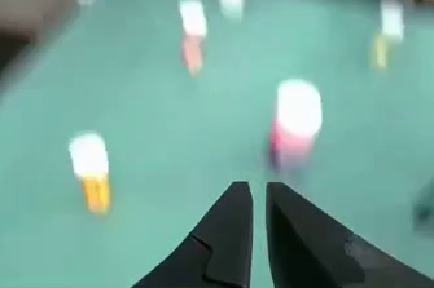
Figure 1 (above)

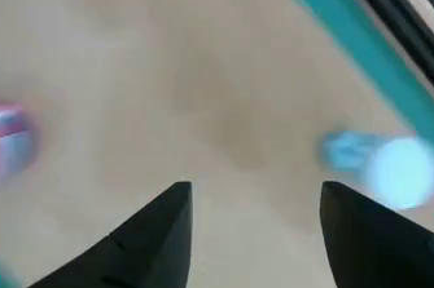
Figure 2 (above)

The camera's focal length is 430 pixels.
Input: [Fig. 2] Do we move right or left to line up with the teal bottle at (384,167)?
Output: right
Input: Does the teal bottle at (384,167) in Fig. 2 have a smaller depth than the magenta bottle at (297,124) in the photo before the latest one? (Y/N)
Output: Y
